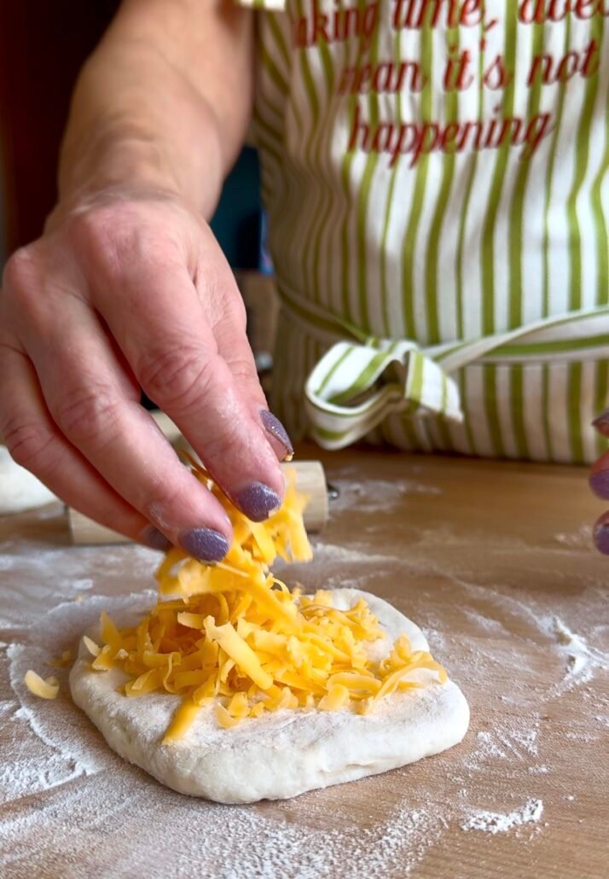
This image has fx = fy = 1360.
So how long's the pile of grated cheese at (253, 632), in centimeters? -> Approx. 11.8 centimetres.
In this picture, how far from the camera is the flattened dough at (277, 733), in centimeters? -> Approx. 44.6 centimetres.
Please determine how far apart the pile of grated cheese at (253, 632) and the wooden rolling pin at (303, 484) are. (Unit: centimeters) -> Approx. 15.7 centimetres.
